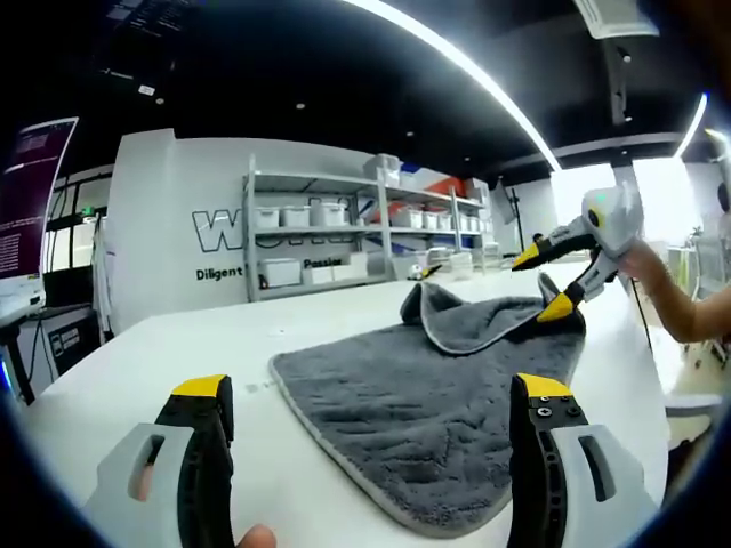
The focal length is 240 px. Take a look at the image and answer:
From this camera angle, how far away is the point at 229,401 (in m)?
0.088

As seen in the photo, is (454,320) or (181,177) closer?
(454,320)

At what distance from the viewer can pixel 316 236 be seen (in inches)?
117.09

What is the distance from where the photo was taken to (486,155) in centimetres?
381.0

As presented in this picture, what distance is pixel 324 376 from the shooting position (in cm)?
25.0

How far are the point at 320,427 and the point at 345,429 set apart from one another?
0.020 metres

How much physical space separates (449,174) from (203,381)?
5340 millimetres

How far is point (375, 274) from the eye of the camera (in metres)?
2.952

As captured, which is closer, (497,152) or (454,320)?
(454,320)

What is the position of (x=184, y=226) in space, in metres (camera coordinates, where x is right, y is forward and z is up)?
(-1.993, 2.006, 0.495)

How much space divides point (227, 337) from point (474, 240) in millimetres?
5020

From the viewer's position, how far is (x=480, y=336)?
299mm

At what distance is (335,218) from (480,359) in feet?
7.756

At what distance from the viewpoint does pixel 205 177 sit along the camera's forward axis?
212.2cm

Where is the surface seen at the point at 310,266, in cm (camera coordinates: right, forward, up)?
(-73.5, 291.8, 7.5)

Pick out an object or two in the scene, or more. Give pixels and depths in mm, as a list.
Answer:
- towel (423, 411): 167 mm
- worktop (171, 343): 366 mm

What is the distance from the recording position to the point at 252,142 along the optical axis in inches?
96.32

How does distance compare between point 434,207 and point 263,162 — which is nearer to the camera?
point 263,162
